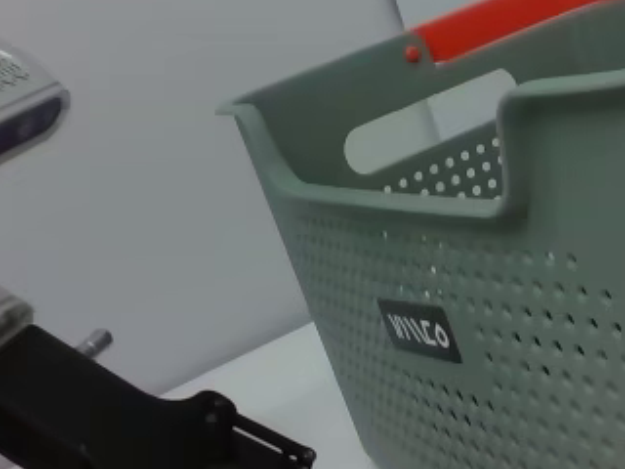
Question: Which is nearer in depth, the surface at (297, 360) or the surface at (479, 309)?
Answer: the surface at (479, 309)

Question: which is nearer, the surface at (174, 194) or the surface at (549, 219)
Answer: the surface at (549, 219)

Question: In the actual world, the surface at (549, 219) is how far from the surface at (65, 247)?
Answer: 551mm

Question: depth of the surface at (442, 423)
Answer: 471mm

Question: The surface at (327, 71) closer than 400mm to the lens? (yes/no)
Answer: no

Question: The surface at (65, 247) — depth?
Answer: 835mm

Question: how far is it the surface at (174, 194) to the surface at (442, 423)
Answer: 428mm

